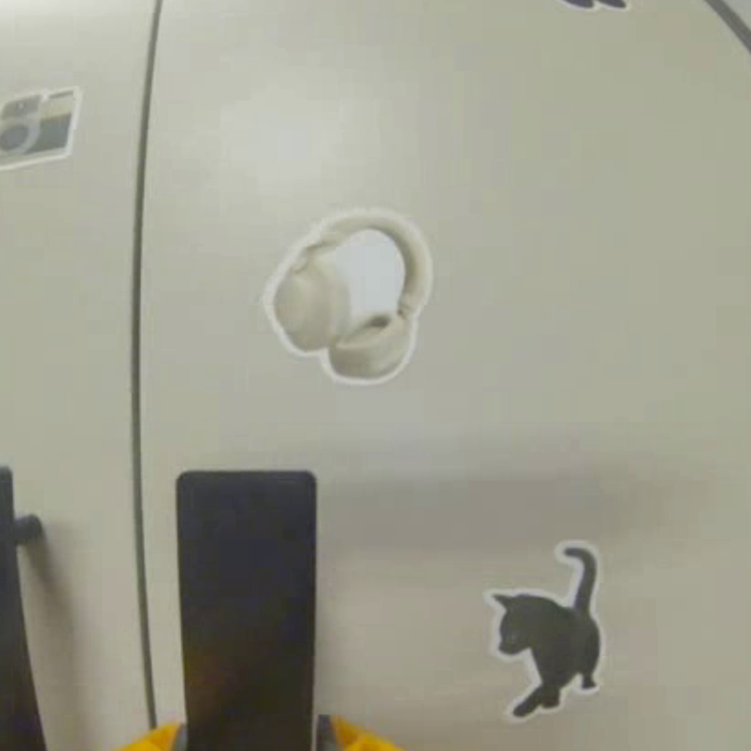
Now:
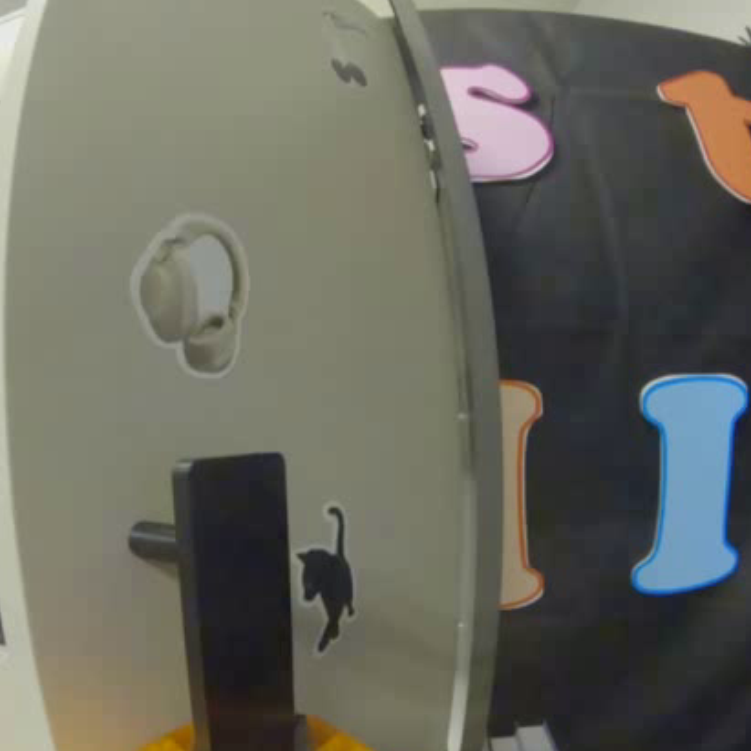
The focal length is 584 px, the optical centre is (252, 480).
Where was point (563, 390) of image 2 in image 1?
hidden
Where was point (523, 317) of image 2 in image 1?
hidden
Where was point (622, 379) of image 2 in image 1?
hidden
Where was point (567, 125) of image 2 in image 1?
hidden
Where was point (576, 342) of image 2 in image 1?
hidden
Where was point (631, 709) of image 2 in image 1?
hidden
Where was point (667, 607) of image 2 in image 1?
hidden
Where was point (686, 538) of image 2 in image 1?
hidden
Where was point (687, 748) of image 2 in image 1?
out of view
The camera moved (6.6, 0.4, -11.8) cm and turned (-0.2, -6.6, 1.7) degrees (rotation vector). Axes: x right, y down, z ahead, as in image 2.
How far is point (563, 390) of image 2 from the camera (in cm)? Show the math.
Match in image 1: hidden, so can't triangulate
Depth ~ 50.0 cm
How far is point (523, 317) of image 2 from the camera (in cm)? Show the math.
Match in image 1: hidden, so can't triangulate
Depth ~ 49.9 cm
